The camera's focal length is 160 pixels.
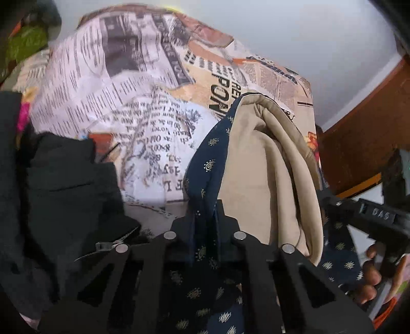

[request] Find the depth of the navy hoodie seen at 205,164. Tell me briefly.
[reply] Around 0.128 m.
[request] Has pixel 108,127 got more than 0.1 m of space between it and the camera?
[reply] Yes
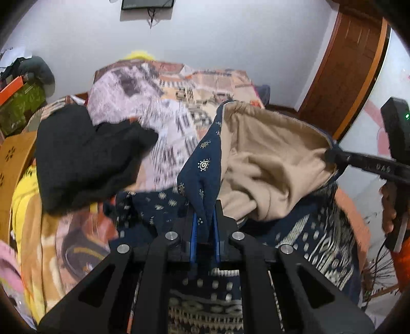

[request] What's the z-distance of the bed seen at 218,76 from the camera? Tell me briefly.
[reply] It's 0.637 m away.
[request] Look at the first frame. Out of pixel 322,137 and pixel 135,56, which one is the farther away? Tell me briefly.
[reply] The farther one is pixel 322,137.
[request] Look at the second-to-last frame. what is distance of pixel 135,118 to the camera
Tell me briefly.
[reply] I'd say 0.171 m.
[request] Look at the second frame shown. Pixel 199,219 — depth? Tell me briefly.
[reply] The camera is 0.096 m from pixel 199,219.
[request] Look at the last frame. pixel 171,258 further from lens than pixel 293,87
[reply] No
